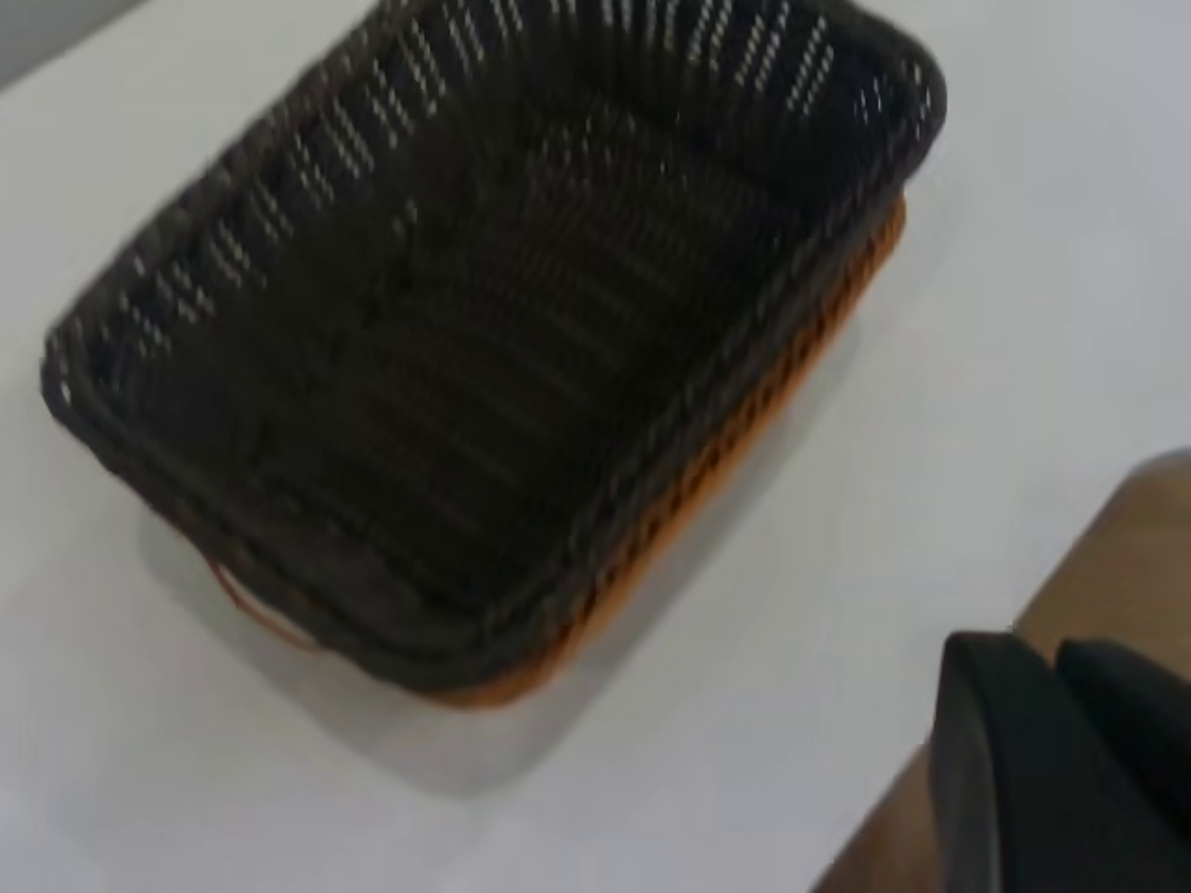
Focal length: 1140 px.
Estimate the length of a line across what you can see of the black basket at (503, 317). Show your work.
Physical span ≈ 23.6 cm
Edge pixels: (301, 77), (735, 449)
Apparent span = √((735 − 301)² + (449 − 77)²) = 572 px
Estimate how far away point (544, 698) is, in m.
0.453
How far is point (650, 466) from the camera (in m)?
0.385
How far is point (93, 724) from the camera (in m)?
0.440
